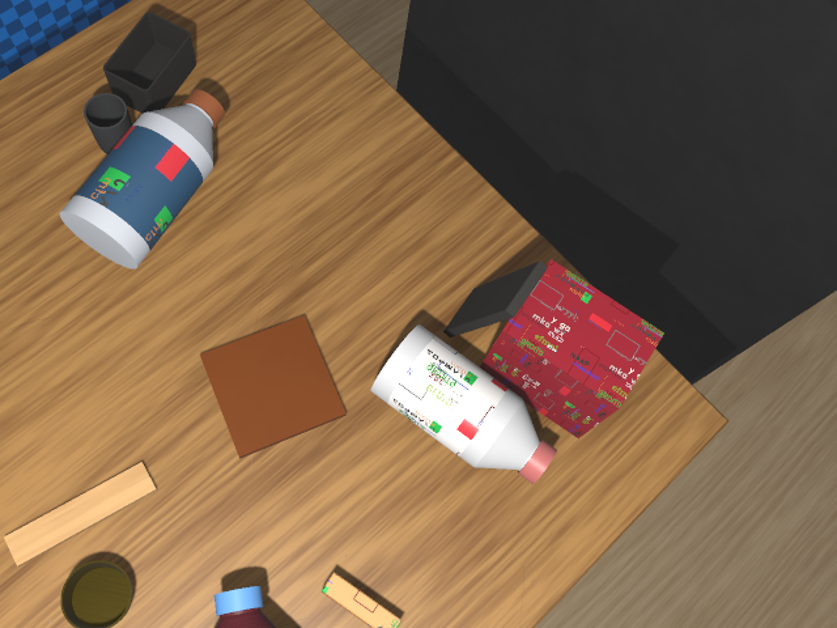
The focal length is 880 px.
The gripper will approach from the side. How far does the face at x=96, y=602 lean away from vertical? 90 deg
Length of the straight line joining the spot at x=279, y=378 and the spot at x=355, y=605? 17.0 cm
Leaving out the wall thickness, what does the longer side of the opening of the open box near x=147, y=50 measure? 6.2 cm
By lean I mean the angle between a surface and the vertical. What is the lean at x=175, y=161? 52 deg
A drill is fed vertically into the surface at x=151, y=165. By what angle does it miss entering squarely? 17 deg
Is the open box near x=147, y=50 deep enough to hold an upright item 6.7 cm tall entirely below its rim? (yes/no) no
